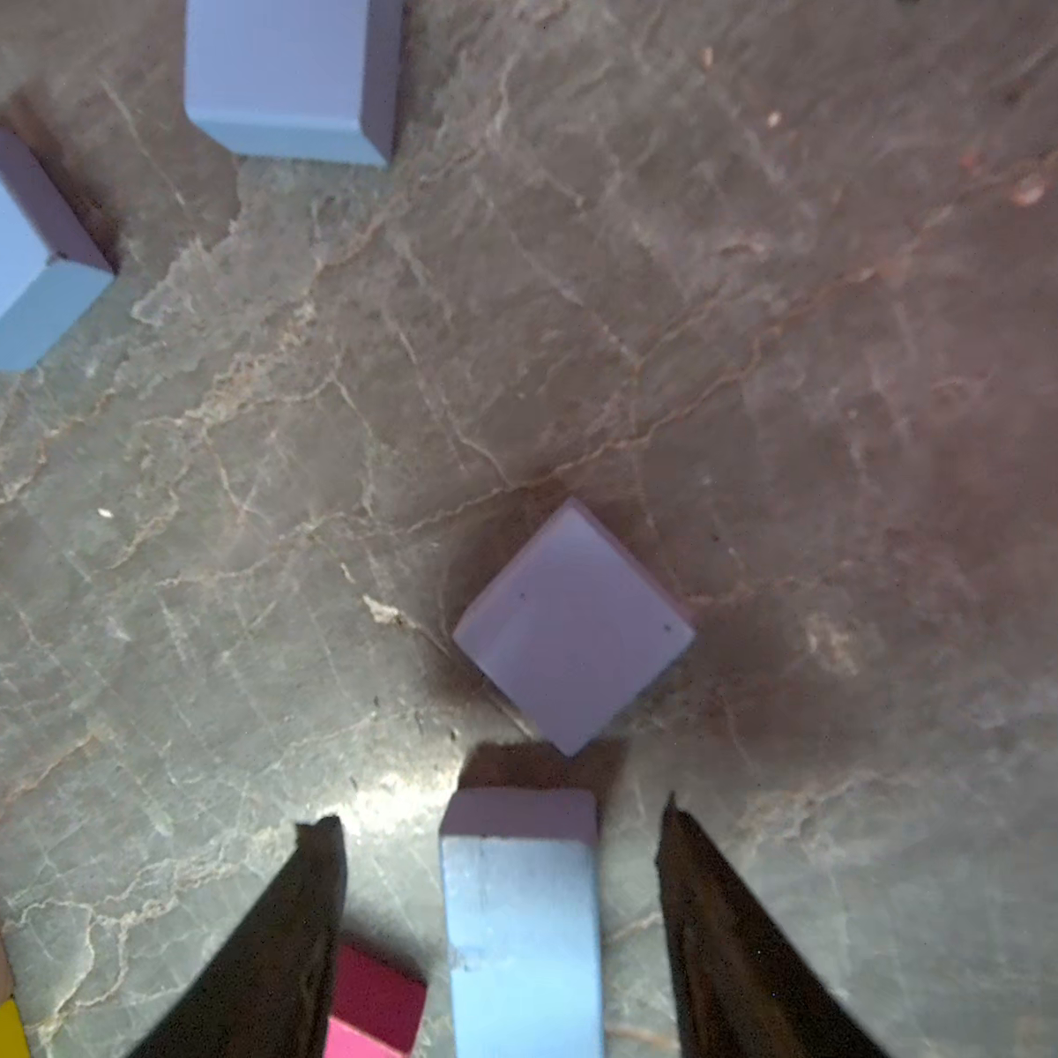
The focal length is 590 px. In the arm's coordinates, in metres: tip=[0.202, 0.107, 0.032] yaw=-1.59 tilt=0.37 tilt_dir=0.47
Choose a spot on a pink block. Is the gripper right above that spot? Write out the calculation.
Pink block: at (375, 1008)
Going straight down, the gripper lands at: (514, 799)
Gap right in the picture ≈ -0.028 m
Gap up in the picture ≈ -0.046 m
Picture right, in the arm's axes = (cos(yaw), sin(yaw)) = (cos(-1.59), sin(-1.59)) = (-0.019, -1.000)
Picture up, in the arm's axes = (-sin(yaw), cos(yaw)) = (1.000, -0.019)
Move = gap right × picture right + gap up × picture up = -0.028 × (-0.019, -1.000) + (-0.046) × (1.000, -0.019) = (-0.045, 0.029) m
New position = tip + move = (0.202, 0.107) + (-0.045, 0.029) = (0.157, 0.136) m
Distance to move = √((-0.045)² + 0.029²) = 0.054 m
Lined up (within 0.02 m)? 0.054 ≥ 0.02, so no
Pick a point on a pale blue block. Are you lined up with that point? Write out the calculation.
Pale blue block: at (521, 887)
Going straight down, the gripper lands at: (514, 799)
Gap right in the picture ≈ 0.002 m
Gap up in the picture ≈ -0.013 m
Picture right, in the arm's axes = (cos(yaw), sin(yaw)) = (cos(-1.59), sin(-1.59)) = (-0.019, -1.000)
Picture up, in the arm's axes = (-sin(yaw), cos(yaw)) = (1.000, -0.019)
Move = gap right × picture right + gap up × picture up = 0.002 × (-0.019, -1.000) + (-0.013) × (1.000, -0.019) = (-0.013, -0.002) m
New position = tip + move = (0.202, 0.107) + (-0.013, -0.002) = (0.189, 0.105) m
Distance to move = √((-0.013)² + (-0.002)²) = 0.013 m
Lined up (within 0.02 m)? 0.013 < 0.02, so yes
